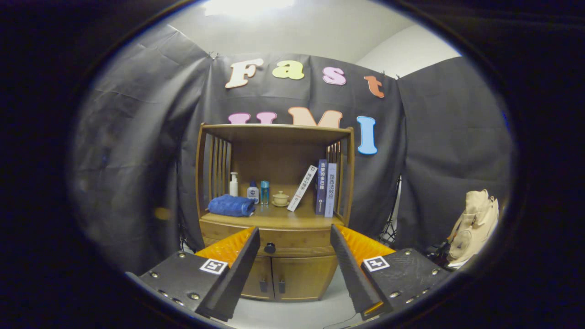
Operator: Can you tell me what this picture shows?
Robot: A fisheye view past a gripper's two jaws shows a wooden cabinet holding a blue cloth, bottles and books, in front of black drapes decorated with colorful letters.
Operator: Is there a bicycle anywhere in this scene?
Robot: No, there is no bicycle in view.
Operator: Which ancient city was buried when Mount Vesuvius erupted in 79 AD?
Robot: Pompeii was buried by that eruption, along with nearby towns such as Herculaneum.
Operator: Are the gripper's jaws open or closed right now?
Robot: They are open.
Operator: Is the spot at pixel (270, 248) less than 0.2m from the camera?
Robot: no
Operator: Report the point-to-point distance between the spot at pixel (292, 220) and the wooden cabinet at pixel (274, 214). [m] Roughly is fine. Leave out the unit.
Robot: 0.10
